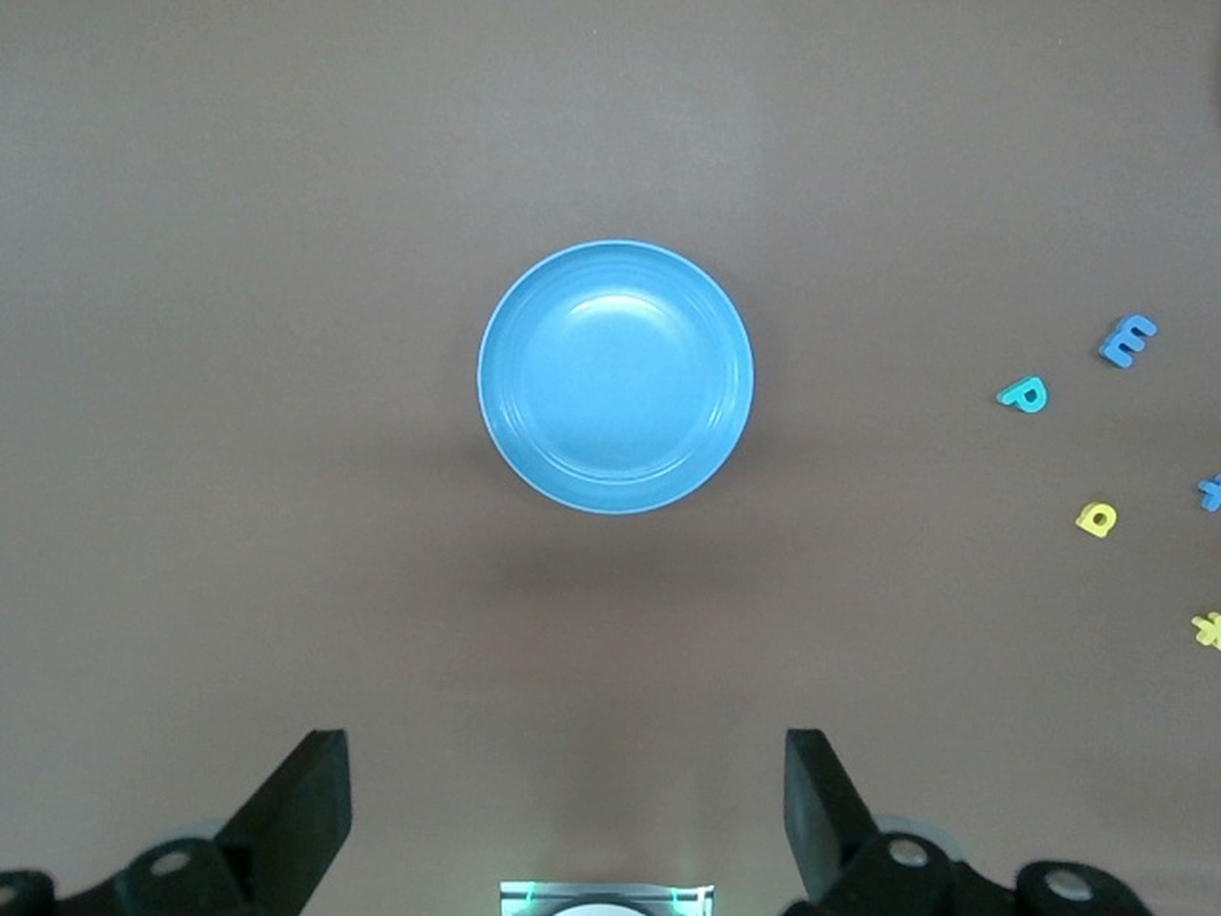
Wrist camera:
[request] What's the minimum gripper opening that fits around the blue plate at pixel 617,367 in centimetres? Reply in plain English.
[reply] Around 19.6 centimeters across.
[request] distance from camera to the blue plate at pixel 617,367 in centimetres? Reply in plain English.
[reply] Roughly 54.7 centimeters from the viewpoint.
